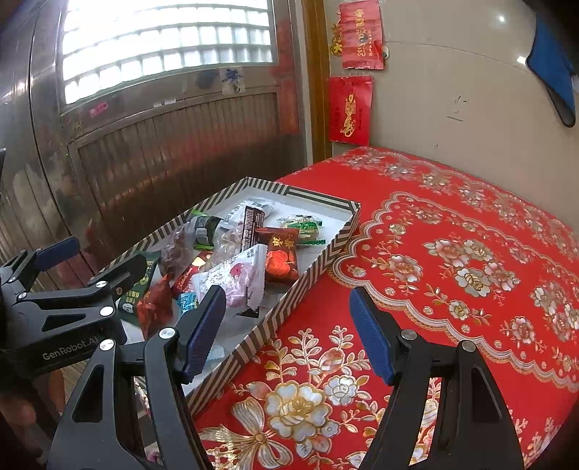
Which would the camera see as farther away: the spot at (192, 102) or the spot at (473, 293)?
The spot at (192, 102), I'd say.
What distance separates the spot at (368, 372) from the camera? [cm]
Maybe 15.3 cm.
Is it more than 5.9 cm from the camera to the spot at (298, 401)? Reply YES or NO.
YES
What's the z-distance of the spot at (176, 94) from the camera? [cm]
Around 40.5 cm.
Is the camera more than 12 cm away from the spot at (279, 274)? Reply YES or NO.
YES
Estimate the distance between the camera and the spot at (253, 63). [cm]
I'd say 50.7 cm.
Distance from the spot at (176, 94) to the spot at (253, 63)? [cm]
Just about 26.1 cm.
